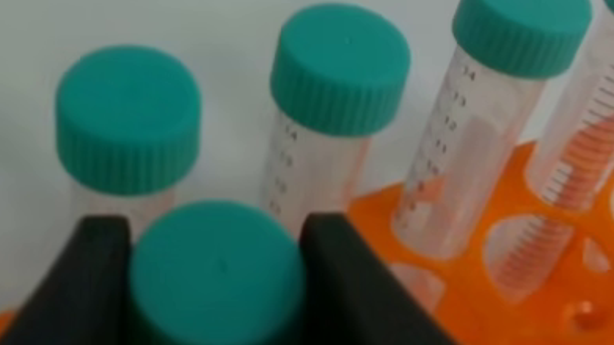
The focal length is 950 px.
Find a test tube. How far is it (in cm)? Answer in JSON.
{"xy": [126, 101], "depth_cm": 13.5}
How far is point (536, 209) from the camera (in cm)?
21.4
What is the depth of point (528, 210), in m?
0.215
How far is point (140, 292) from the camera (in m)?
0.102
